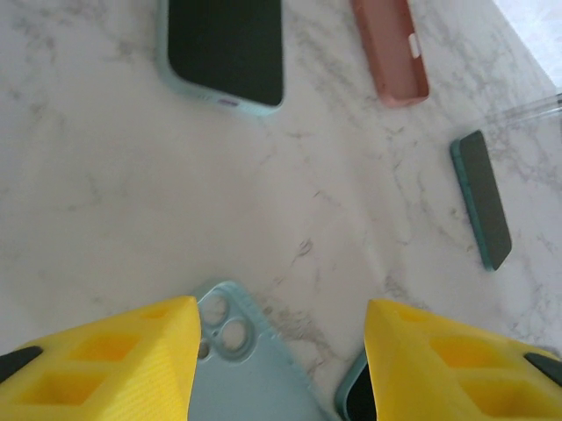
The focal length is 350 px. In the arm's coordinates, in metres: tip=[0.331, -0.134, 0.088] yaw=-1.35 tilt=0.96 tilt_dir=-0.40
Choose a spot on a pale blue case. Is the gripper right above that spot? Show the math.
Pale blue case: at (258, 383)
Where the gripper would land: (173, 301)
Gap right in the picture ≈ 0.049 m
Gap up in the picture ≈ -0.042 m
Picture right, in the arm's axes = (cos(yaw), sin(yaw)) = (cos(-1.35), sin(-1.35)) = (0.219, -0.976)
Picture up, in the arm's axes = (-sin(yaw), cos(yaw)) = (0.976, 0.219)
Move = gap right × picture right + gap up × picture up = 0.049 × (0.219, -0.976) + (-0.042) × (0.976, 0.219) = (-0.030, -0.057) m
Goal = tip + move = (0.331, -0.134) + (-0.030, -0.057) = (0.301, -0.191) m
Length of the move = √((-0.030)² + (-0.057)²) = 0.064 m
Lined up (within 0.02 m)? 0.064 ≥ 0.02, so no
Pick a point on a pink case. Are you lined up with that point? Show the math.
Pink case: at (385, 22)
Where the gripper would land: (173, 301)
Gap right in the picture ≈ 0.170 m
Gap up in the picture ≈ 0.236 m
Picture right, in the arm's axes = (cos(yaw), sin(yaw)) = (cos(-1.35), sin(-1.35)) = (0.219, -0.976)
Picture up, in the arm's axes = (-sin(yaw), cos(yaw)) = (0.976, 0.219)
Move = gap right × picture right + gap up × picture up = 0.170 × (0.219, -0.976) + 0.236 × (0.976, 0.219) = (0.268, -0.114) m
Goal = tip + move = (0.331, -0.134) + (0.268, -0.114) = (0.599, -0.248) m
Length of the move = √(0.268² + (-0.114)²) = 0.291 m
Lined up (within 0.02 m)? 0.291 ≥ 0.02, so no
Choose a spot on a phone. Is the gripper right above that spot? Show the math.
Phone: at (469, 151)
Where the gripper would land: (173, 301)
Gap right in the picture ≈ 0.298 m
Gap up in the picture ≈ 0.145 m
Picture right, in the arm's axes = (cos(yaw), sin(yaw)) = (cos(-1.35), sin(-1.35)) = (0.219, -0.976)
Picture up, in the arm's axes = (-sin(yaw), cos(yaw)) = (0.976, 0.219)
Move = gap right × picture right + gap up × picture up = 0.298 × (0.219, -0.976) + 0.145 × (0.976, 0.219) = (0.207, -0.259) m
Goal = tip + move = (0.331, -0.134) + (0.207, -0.259) = (0.538, -0.393) m
Length of the move = √(0.207² + (-0.259)²) = 0.332 m
Lined up (within 0.02 m)? 0.332 ≥ 0.02, so no
